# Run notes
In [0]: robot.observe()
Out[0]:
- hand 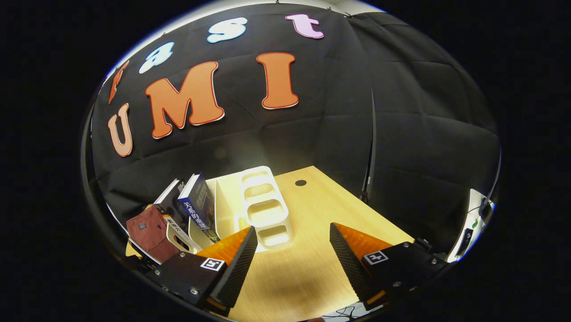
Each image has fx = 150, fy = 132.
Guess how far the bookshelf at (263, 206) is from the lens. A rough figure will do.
36 centimeters
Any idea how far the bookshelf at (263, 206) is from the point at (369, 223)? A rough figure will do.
33 centimeters
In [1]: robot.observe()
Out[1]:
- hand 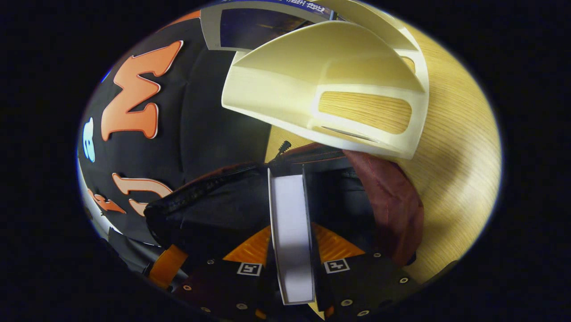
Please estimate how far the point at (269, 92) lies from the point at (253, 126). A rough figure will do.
27 centimeters
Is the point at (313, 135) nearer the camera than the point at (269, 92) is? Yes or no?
yes
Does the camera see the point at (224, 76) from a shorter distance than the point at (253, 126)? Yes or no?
yes
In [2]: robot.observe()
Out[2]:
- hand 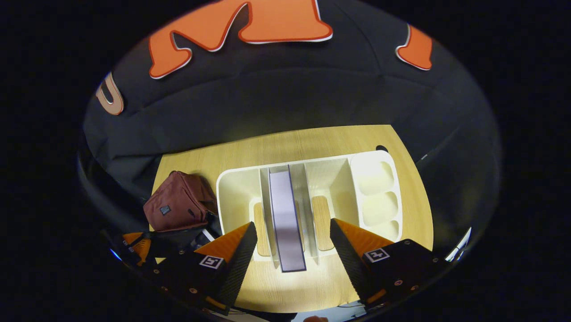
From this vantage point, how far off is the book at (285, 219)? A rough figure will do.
16 centimeters
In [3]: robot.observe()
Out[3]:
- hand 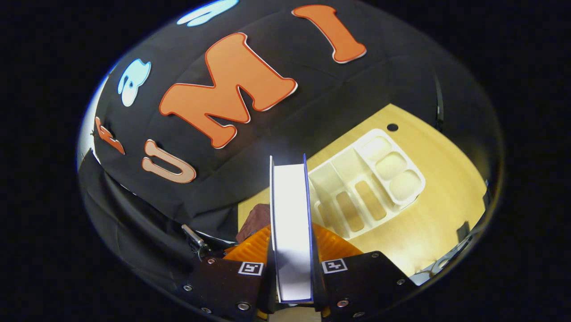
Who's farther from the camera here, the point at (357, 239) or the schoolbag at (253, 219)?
the schoolbag at (253, 219)
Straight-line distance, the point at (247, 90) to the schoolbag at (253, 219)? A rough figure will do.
54 centimeters
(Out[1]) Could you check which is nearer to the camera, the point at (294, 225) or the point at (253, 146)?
the point at (294, 225)
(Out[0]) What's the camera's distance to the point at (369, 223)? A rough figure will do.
36 centimeters
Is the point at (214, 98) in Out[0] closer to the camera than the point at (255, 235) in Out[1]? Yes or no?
no
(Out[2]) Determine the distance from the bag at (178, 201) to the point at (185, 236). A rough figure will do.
16 centimeters
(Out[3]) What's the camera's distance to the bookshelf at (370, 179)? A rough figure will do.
42 centimeters
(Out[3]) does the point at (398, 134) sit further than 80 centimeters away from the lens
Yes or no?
no
